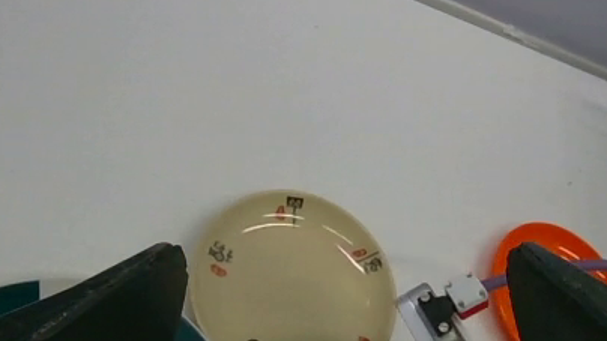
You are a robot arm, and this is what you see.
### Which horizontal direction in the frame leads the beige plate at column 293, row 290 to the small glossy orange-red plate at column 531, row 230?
right

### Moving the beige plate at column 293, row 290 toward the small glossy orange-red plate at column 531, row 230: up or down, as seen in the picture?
up

